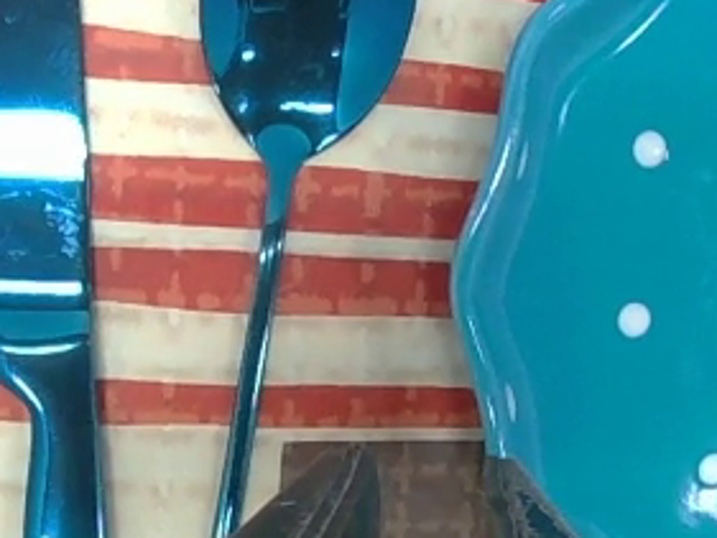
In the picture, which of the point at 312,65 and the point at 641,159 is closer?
the point at 312,65

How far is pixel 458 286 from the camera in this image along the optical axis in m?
0.197

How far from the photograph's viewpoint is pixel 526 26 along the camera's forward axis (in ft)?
0.643

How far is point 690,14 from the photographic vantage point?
213 mm

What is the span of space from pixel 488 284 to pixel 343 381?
3.7 cm

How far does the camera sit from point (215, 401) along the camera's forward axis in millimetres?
208

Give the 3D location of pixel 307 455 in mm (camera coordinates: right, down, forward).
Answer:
(-11, 40, 212)

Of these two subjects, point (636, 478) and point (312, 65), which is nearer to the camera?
point (312, 65)

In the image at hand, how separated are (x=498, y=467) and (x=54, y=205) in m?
0.107

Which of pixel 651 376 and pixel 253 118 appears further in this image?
pixel 651 376

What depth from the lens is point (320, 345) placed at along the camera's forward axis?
0.691ft

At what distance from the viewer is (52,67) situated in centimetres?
19.7

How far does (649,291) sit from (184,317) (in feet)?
0.327

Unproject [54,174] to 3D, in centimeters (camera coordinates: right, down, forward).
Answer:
(-5.7, -1.7, 19.8)

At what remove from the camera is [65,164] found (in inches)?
7.79

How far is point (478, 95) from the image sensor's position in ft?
0.696

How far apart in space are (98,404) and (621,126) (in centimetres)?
12.3

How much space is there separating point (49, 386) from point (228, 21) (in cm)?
7.8

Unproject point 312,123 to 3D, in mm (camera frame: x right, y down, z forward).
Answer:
(-8, -28, 196)

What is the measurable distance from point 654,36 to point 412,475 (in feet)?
0.353

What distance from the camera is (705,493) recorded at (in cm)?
22.3
